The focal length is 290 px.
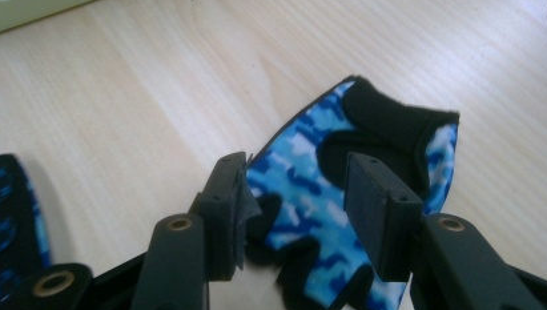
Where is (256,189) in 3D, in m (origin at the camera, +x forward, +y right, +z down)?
(0.132, -0.008, 0.016)

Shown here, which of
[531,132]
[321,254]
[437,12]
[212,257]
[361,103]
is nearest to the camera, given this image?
[212,257]

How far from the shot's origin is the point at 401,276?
74mm

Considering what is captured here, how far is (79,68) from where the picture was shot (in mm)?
161

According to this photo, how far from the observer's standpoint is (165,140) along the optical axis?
15.0cm

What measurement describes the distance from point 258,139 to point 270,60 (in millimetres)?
57

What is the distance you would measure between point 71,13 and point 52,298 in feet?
0.630

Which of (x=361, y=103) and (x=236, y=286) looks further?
(x=361, y=103)

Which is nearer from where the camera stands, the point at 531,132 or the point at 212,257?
the point at 212,257

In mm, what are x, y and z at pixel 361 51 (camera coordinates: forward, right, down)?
(198, 60, -71)

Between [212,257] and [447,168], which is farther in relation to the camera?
[447,168]

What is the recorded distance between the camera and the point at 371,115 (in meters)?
0.154

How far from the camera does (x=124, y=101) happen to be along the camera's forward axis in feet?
0.513

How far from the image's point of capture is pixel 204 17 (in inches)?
7.54

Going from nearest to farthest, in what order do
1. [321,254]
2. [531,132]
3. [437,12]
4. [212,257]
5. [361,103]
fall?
[212,257], [321,254], [361,103], [531,132], [437,12]

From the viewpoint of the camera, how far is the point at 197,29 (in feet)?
0.610

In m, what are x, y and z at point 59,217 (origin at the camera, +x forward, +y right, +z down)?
(0.127, -0.096, 0.028)

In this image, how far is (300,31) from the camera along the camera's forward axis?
0.651ft

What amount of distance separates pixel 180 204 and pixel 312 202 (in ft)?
0.203

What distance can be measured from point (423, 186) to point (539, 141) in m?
0.112

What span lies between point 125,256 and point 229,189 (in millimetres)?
80

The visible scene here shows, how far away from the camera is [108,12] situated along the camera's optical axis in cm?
18.2

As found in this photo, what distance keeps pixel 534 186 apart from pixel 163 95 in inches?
8.67
